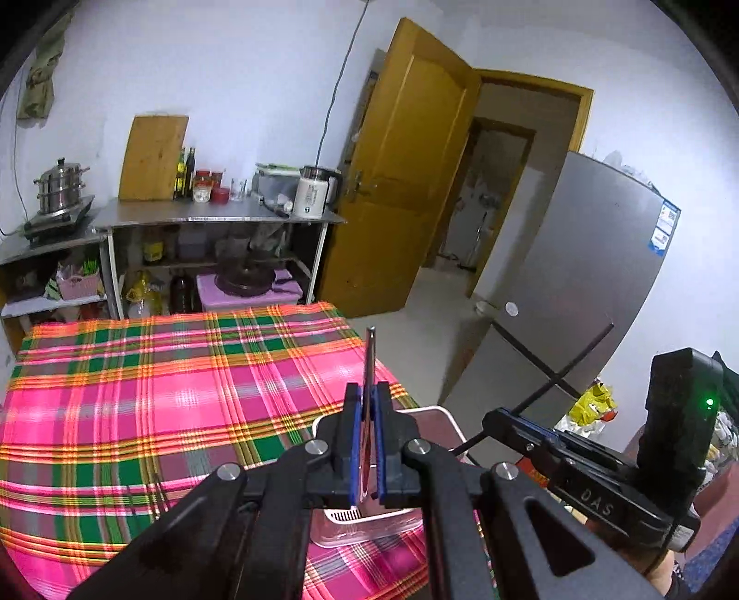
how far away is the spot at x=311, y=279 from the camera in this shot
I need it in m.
It's 1.47 m away.
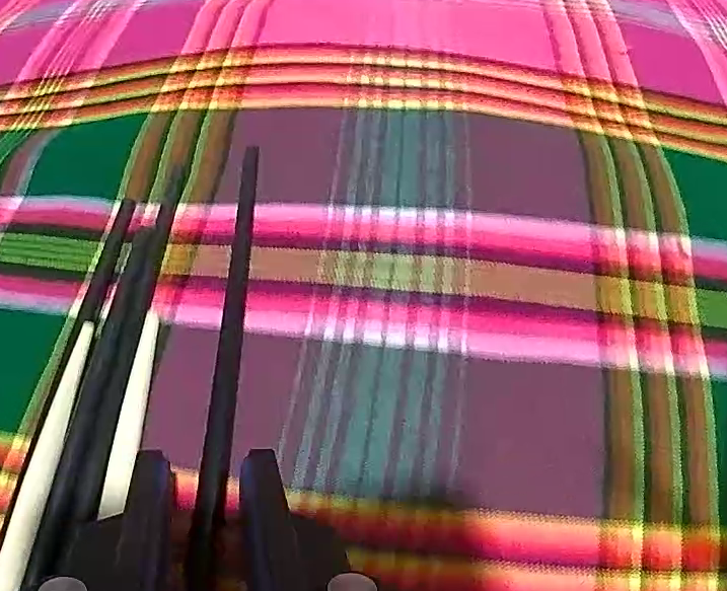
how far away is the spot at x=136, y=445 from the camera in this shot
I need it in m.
It's 0.13 m away.
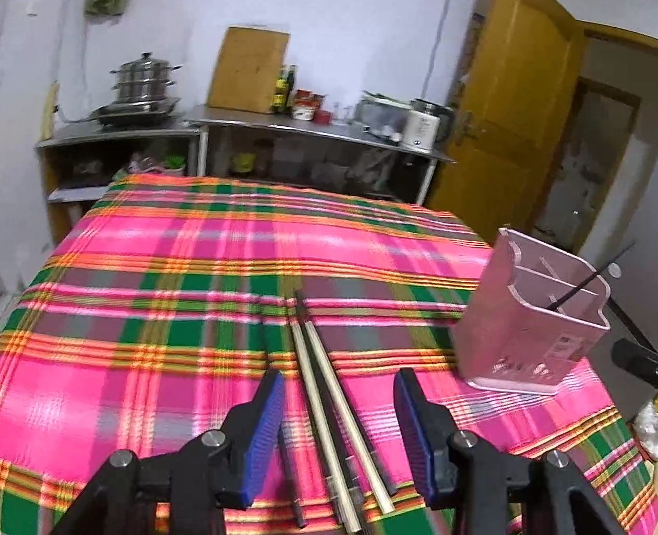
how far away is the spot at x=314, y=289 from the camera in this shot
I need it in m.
It's 0.36 m away.
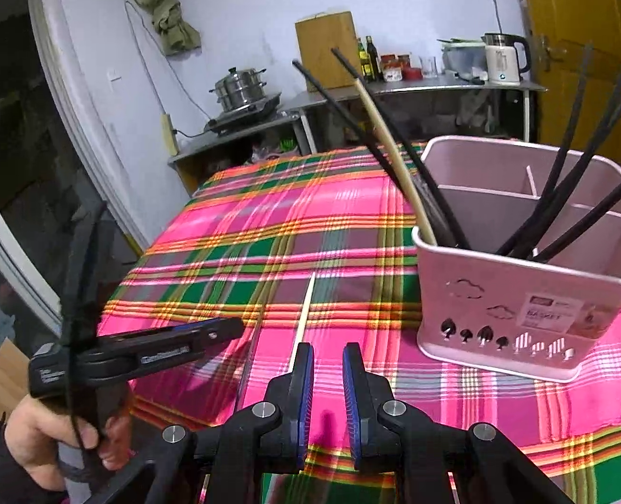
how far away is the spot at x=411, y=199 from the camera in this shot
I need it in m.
It's 0.15 m away.
